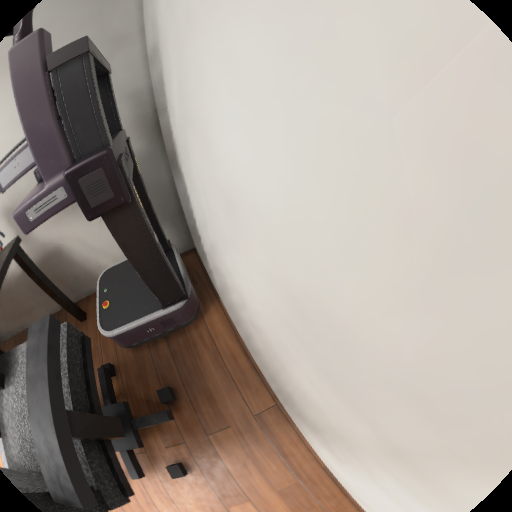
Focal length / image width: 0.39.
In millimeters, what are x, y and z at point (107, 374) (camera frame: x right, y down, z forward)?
(-785, 627, 726)

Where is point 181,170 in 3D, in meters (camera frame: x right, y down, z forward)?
(-0.228, -0.261, 0.548)

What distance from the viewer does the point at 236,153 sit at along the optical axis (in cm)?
15.3

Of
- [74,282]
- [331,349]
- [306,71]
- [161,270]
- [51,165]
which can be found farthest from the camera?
[74,282]

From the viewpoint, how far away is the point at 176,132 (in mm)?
395

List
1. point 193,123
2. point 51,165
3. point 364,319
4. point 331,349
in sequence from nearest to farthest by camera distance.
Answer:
point 364,319
point 331,349
point 193,123
point 51,165

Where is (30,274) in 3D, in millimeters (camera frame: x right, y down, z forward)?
(-1246, 102, 597)

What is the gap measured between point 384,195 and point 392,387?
10.7 cm

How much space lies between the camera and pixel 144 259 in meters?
0.62

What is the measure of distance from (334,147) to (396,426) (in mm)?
178

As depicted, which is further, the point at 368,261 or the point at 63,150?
the point at 63,150

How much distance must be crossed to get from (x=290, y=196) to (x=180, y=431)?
107.3cm

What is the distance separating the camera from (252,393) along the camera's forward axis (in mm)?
785

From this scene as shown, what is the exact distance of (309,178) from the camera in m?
0.09

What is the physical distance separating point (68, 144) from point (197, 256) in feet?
3.69

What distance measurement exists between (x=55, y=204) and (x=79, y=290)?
114.9 cm

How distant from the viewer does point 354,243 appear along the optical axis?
0.267 ft

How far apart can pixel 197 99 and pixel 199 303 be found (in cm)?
98.6

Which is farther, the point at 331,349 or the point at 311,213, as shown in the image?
the point at 331,349

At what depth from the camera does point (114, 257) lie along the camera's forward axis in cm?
111.2

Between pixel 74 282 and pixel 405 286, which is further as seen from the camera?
pixel 74 282

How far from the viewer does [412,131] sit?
0.04 metres

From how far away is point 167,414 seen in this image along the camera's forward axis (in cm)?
61.8
